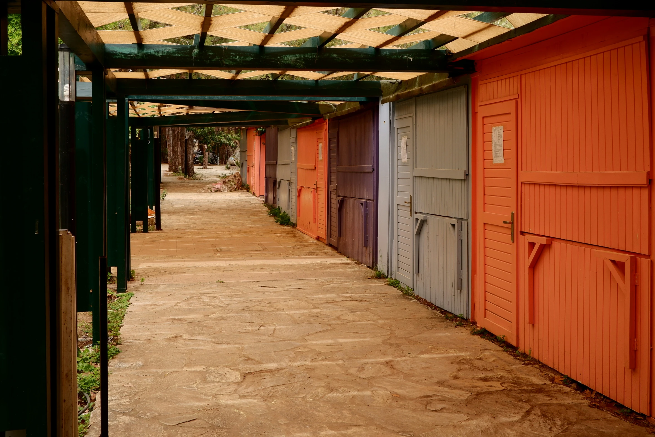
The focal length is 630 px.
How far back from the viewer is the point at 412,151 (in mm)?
7930

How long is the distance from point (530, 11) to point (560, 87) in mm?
1515

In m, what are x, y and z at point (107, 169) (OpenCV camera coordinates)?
(-2.80, -0.62, 7.99)

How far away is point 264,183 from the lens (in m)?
24.5

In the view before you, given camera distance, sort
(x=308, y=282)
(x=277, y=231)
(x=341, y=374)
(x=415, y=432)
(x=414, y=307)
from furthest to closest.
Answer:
(x=277, y=231), (x=308, y=282), (x=414, y=307), (x=341, y=374), (x=415, y=432)

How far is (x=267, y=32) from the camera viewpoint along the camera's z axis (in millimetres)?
5324

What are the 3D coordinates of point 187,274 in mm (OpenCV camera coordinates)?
(-2036, 822, 9133)

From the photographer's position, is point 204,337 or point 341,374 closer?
point 341,374

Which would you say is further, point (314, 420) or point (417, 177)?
point (417, 177)

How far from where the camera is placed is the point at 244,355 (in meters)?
5.36

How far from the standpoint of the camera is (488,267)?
6062 millimetres

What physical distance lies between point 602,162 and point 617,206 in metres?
0.34

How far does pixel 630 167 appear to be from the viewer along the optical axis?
13.1 feet

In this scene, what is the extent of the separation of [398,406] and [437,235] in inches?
126

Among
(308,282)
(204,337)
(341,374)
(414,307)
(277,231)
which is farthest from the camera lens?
(277,231)

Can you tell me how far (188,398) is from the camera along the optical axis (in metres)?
4.39

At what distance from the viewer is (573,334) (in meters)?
4.63

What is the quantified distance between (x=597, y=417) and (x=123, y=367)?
350 centimetres

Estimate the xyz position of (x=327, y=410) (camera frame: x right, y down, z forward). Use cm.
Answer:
(0, 128, 420)

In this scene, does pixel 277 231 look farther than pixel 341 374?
Yes

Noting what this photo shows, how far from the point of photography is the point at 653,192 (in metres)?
3.79

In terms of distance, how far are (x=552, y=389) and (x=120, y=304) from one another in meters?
4.77

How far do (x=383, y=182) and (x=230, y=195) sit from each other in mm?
17600
